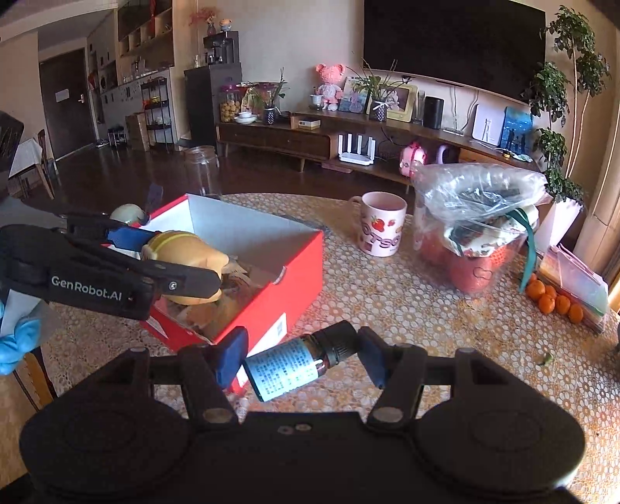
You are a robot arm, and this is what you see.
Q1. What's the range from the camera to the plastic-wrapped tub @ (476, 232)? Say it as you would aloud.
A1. Thirty-eight centimetres.

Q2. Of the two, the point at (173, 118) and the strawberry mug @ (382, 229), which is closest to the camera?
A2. The strawberry mug @ (382, 229).

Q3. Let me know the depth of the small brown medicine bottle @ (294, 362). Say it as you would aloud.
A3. Twelve centimetres.

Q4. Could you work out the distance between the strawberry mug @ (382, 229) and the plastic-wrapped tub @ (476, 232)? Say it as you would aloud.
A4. Sixteen centimetres.

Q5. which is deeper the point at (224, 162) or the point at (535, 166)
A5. The point at (224, 162).

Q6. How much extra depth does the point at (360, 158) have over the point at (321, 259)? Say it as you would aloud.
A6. One hundred forty-five centimetres.

